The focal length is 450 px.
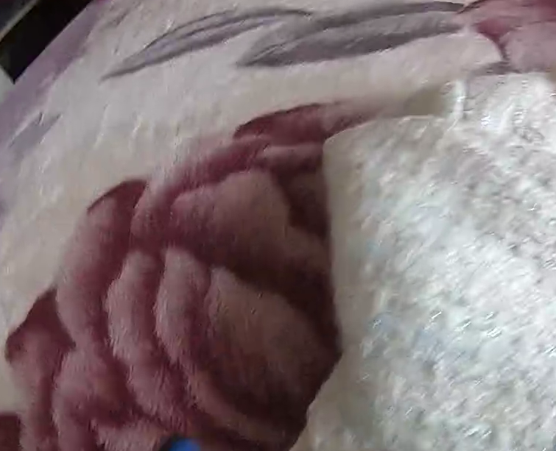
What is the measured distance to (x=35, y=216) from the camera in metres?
0.387

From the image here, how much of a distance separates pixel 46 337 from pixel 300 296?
0.183 metres

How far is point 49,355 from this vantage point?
0.265 metres

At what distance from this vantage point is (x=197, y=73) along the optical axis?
0.423 meters

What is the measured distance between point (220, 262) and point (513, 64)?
255 millimetres

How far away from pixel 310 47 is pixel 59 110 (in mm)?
324

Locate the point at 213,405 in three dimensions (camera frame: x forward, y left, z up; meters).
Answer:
(0.218, 0.036, -0.091)

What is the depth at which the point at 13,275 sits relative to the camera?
350mm

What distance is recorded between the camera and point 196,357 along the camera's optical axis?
0.767ft

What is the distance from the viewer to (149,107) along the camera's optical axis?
0.416m

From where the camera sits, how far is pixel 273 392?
0.211 metres

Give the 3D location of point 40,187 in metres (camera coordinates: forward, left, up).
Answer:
(0.416, 0.244, 0.047)

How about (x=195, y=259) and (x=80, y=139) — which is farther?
(x=80, y=139)

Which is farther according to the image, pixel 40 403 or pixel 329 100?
pixel 329 100

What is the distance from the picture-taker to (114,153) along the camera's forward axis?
15.38 inches

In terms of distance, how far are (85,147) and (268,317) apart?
29.7 centimetres

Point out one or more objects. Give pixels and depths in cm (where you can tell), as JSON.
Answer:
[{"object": "fluffy cream-white knit garment", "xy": [554, 309]}, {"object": "plush rose-print blanket", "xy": [163, 309], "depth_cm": 25.5}]
